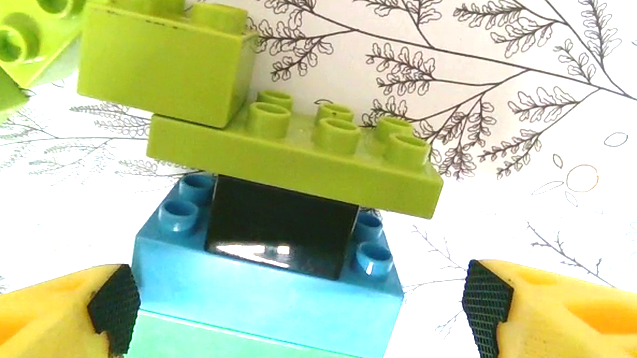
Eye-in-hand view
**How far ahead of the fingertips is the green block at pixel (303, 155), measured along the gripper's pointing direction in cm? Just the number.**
0.6

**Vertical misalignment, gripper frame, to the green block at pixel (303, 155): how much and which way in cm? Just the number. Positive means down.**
-2.9

